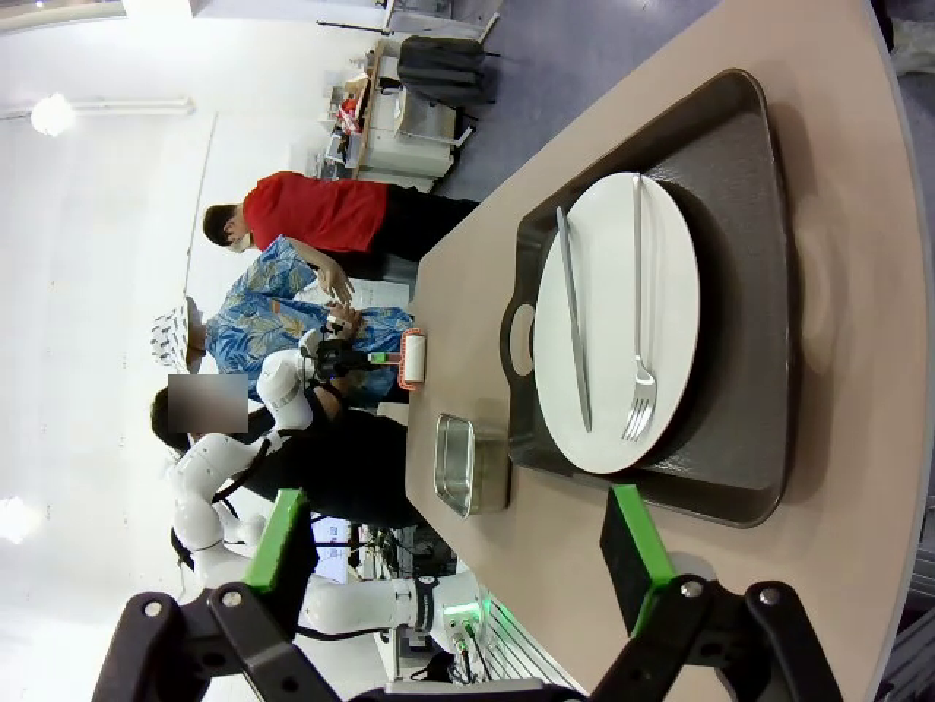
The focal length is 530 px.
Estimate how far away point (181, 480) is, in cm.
95.6
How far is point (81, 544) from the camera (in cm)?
375.7
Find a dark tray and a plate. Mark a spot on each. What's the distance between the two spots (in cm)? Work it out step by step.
Dark tray: at (716, 467), depth ~ 32.7 cm
Plate: at (602, 212), depth ~ 45.7 cm
Offset in the image plane ~ 21.1 cm
Depth offset = 45.7 - 32.7 = 13.0 cm
Total distance = sqrt(offset in the image plane**2 + depth offset**2) = sqrt(21.1**2 + 13.0**2) = 24.8 cm
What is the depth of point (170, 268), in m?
4.127
